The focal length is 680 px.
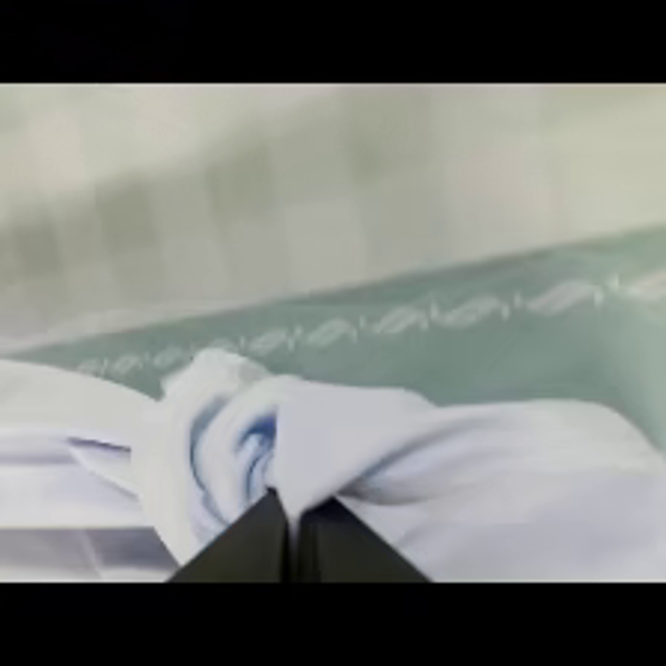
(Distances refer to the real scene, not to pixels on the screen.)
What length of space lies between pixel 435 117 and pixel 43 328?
277mm

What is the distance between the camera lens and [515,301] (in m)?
0.267

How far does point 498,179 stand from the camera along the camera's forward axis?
261 mm

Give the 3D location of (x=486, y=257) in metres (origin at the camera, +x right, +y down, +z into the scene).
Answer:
(0.078, -0.045, 0.270)

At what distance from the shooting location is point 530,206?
0.256 m

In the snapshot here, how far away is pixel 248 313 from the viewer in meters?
0.341

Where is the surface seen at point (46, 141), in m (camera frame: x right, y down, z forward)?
(-0.138, -0.131, 0.388)

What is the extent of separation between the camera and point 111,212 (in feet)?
1.228

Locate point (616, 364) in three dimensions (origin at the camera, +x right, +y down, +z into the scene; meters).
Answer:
(0.121, -0.003, 0.252)

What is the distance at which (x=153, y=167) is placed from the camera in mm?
352

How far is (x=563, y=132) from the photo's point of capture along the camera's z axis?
245 mm

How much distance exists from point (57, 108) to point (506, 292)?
0.871ft

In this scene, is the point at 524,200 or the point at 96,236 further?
the point at 96,236

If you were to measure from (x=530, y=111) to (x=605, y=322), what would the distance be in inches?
3.22

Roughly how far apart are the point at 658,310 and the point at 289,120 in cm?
17.0

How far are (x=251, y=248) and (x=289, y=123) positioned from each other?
60mm

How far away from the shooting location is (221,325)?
35.2 cm

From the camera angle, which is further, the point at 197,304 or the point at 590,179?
the point at 197,304

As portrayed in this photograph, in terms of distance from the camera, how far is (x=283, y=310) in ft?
1.078

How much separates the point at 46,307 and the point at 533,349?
0.962 ft
